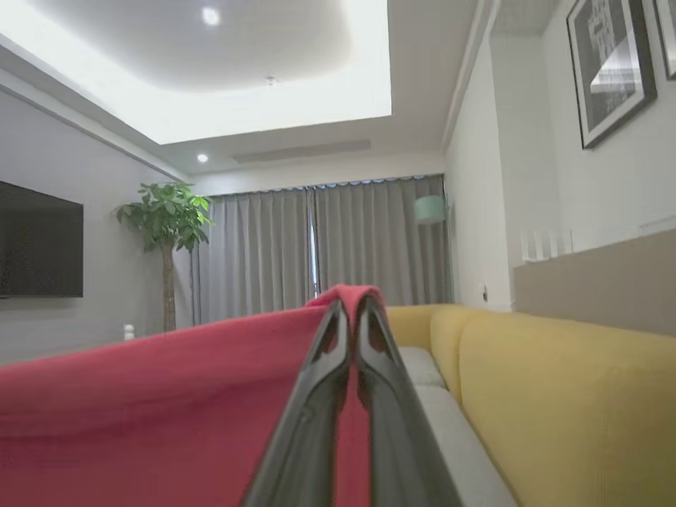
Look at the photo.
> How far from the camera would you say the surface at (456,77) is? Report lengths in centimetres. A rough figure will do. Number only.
262
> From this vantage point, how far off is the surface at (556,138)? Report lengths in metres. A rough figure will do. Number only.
1.74
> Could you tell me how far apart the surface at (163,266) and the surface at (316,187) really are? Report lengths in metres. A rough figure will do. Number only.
1.82
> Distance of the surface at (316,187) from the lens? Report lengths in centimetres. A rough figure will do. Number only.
398
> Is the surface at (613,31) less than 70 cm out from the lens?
no
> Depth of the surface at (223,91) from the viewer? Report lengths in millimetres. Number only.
2923
